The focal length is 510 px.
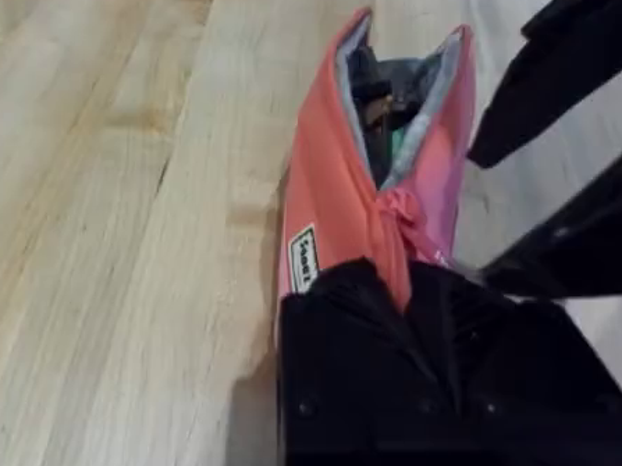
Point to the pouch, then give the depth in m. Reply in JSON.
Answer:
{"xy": [333, 217], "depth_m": 0.217}

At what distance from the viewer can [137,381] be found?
0.787 ft

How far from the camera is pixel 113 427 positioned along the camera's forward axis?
0.23 meters

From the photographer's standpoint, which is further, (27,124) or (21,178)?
(27,124)

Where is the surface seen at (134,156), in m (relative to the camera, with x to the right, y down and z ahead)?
(-0.112, -0.048, 0.311)

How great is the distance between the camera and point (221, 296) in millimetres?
273

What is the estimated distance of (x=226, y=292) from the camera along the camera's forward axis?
274mm

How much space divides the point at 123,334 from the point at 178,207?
83 millimetres

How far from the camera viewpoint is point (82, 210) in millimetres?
284

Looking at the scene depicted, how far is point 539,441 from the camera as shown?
3.91 inches

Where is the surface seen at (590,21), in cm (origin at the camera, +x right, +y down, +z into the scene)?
(10.9, -8.3, 20.9)

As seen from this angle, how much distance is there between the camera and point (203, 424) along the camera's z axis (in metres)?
0.24

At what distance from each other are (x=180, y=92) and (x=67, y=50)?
0.292ft

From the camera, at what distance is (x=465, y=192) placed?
1.143ft

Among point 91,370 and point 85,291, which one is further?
point 85,291

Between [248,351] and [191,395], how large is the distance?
36mm

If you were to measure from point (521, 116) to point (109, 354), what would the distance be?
0.22 metres

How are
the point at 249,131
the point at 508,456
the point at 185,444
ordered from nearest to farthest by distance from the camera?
the point at 508,456
the point at 185,444
the point at 249,131
